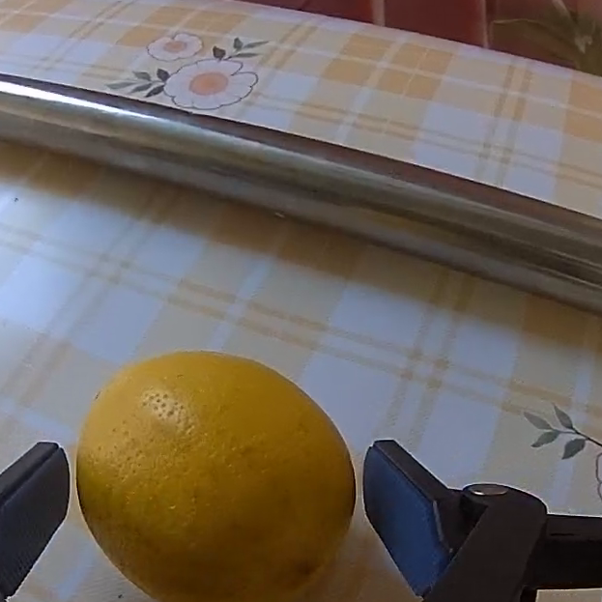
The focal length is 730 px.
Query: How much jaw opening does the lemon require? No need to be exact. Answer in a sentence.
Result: To grasp the lemon, the gripper must open about 0.05 metres.
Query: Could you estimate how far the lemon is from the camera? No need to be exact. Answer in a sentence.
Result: As far as I can tell, the lemon is 0.12 metres from the camera.
